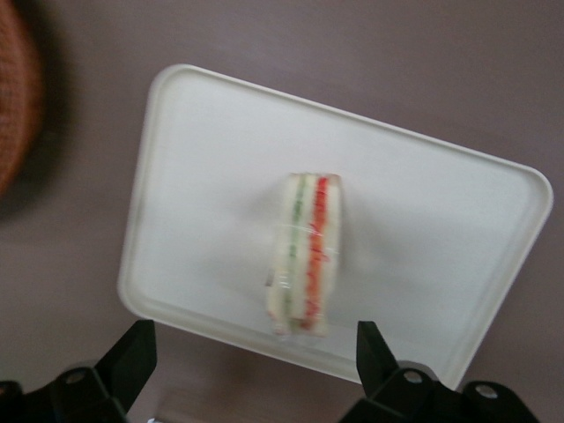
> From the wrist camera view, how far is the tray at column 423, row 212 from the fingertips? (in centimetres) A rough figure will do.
23
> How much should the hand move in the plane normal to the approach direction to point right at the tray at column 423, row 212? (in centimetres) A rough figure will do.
15 right and 3 up
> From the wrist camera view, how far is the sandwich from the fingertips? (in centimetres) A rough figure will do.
14
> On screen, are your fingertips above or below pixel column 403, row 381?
above
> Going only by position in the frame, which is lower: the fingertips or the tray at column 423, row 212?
the fingertips
